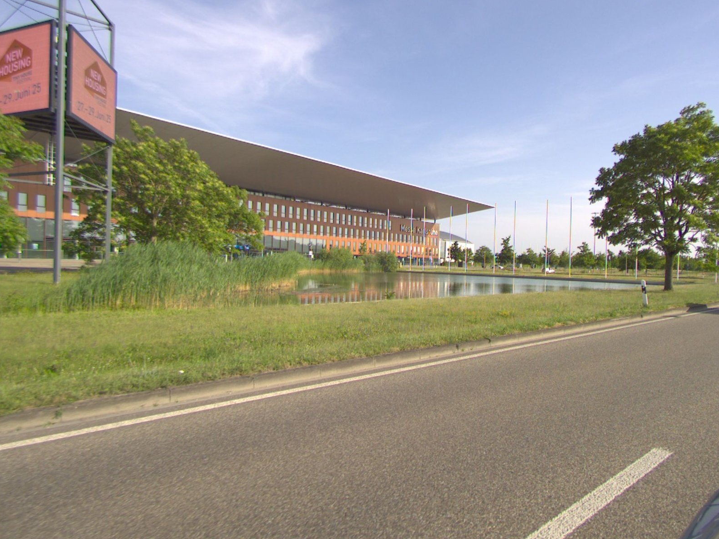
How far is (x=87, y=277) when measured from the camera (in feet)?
46.6

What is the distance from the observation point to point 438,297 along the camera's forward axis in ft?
70.1

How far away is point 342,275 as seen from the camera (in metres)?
77.1

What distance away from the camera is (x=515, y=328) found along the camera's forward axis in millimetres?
9640

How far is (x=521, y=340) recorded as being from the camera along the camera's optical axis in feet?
30.6

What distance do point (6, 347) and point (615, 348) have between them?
37.5 ft

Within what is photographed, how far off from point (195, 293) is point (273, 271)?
1233 centimetres

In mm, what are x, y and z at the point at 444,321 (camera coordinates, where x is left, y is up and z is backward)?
(-2666, -1546, -13928)

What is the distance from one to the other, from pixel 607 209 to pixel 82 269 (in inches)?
1343

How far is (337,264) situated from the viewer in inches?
2999

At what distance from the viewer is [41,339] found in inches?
374

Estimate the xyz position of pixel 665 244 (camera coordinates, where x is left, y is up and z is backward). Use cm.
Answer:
(-2101, 162, -3018)

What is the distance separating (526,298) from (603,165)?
66.2 ft

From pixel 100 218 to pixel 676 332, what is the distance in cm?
3233

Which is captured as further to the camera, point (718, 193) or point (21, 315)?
point (718, 193)

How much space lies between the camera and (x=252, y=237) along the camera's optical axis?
2308 inches

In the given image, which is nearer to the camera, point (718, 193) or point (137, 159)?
point (718, 193)

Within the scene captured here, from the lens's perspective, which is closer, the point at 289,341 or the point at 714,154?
the point at 289,341

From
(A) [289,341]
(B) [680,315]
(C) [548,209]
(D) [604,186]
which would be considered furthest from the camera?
(C) [548,209]

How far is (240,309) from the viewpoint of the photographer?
15.2 m

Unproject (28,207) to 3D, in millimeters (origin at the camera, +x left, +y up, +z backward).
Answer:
(55861, 9998, -77549)

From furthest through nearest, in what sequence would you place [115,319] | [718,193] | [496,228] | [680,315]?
[496,228] > [718,193] > [680,315] > [115,319]

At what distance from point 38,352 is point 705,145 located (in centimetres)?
3782
